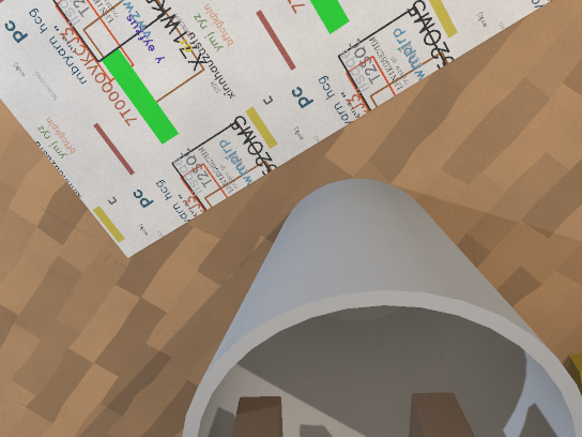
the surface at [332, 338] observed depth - 0.21 m
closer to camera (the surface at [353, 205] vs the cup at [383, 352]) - the surface at [353, 205]
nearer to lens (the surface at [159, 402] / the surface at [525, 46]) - the surface at [525, 46]
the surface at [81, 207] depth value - 0.21 m
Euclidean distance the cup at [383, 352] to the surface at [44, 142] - 0.14 m
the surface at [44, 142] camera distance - 0.20 m
